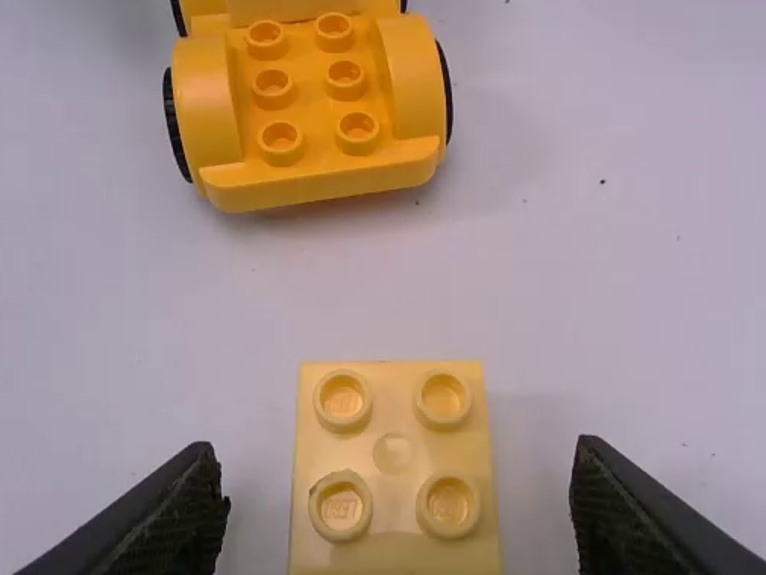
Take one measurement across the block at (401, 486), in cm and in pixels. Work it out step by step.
Actual span ~ 3.0 cm
Opposite edges: (293, 486), (493, 486)
Span in pixels = 493 - 293 = 200 px
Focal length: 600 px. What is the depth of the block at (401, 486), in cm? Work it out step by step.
Distance from the camera = focal length * actual span / span in pixels = 600 * 3.0 / 200 = 9.0 cm
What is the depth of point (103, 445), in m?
0.113
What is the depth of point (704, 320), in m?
0.130
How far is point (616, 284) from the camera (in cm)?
13.4
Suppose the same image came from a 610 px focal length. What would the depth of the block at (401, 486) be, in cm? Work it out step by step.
Distance from the camera = focal length * actual span / span in pixels = 610 * 3.0 / 200 = 9.2 cm
